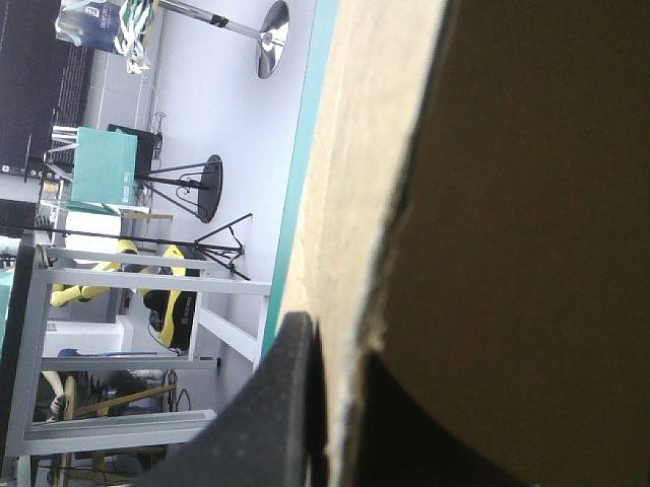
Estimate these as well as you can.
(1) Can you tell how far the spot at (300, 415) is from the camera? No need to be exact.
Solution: 0.08 m.
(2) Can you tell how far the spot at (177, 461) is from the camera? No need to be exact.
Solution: 0.06 m.
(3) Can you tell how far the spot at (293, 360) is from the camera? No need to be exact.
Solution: 0.09 m.
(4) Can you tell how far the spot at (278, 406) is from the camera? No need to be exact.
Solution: 0.08 m.
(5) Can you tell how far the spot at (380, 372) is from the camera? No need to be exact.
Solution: 0.09 m.
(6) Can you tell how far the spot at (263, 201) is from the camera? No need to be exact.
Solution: 2.01 m.
